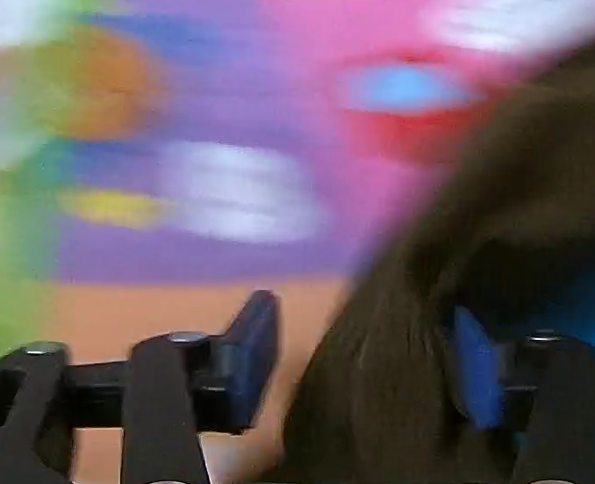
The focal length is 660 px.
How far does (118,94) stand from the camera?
9.25 inches

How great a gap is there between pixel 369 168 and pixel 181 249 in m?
0.074

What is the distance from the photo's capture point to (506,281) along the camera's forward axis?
140 millimetres

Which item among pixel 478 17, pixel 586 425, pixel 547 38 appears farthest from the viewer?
pixel 478 17

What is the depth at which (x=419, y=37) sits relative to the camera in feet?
0.929

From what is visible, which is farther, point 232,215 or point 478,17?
point 478,17

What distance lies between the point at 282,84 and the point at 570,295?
160mm

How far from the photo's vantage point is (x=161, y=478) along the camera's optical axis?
0.229 ft

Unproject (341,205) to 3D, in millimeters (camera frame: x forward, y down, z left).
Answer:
(215, -12, -14)

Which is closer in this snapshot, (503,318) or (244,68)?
(503,318)

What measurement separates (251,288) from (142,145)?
0.070m

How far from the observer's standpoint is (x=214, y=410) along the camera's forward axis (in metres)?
0.097

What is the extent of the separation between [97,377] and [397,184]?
0.143m

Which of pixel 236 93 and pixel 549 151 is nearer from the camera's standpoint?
pixel 549 151

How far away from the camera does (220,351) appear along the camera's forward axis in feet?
0.343

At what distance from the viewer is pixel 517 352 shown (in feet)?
0.323

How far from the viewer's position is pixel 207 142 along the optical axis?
22.9 centimetres

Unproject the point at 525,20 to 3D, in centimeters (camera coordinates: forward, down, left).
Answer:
(26.4, -9.6, -9.9)

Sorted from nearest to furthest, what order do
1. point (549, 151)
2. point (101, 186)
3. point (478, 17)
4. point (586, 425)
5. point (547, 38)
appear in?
point (586, 425)
point (549, 151)
point (101, 186)
point (547, 38)
point (478, 17)

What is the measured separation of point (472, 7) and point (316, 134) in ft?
0.366

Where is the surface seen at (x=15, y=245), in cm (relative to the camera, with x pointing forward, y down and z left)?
(18.0, 0.3, 8.3)

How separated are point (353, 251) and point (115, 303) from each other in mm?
72

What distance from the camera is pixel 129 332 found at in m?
0.167
